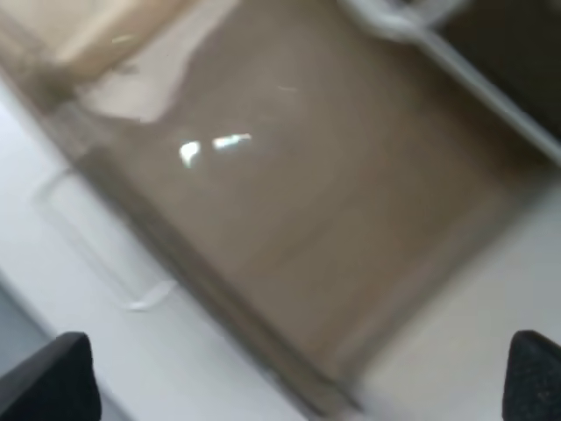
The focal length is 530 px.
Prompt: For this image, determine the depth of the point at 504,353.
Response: 4.4 in.

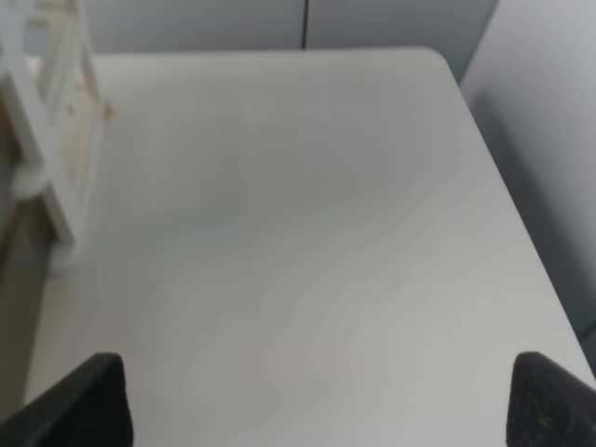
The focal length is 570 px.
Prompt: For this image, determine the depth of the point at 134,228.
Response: 18.3 in.

